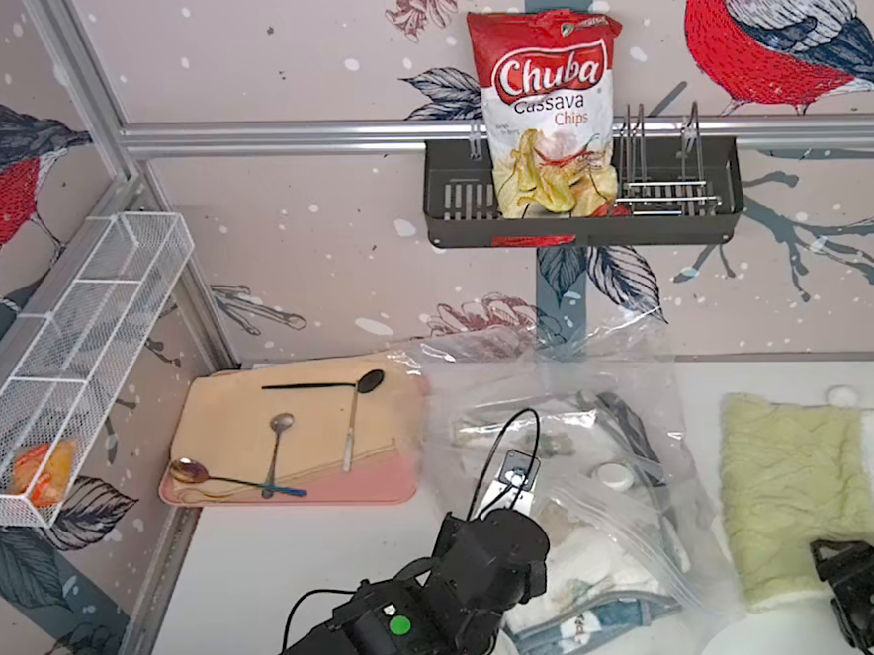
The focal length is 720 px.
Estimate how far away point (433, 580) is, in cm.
56.1
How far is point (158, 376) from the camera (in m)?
1.110
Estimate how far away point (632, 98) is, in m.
0.956
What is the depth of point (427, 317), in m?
1.230
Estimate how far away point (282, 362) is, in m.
1.256
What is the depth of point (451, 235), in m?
0.940
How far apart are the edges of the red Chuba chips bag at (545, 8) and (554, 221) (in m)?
0.238
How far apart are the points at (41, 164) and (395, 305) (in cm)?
51.1
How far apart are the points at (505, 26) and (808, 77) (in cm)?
40.1
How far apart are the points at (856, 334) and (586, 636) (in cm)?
75.5
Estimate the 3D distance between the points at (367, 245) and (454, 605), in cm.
74.0
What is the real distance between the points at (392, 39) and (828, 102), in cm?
57.4
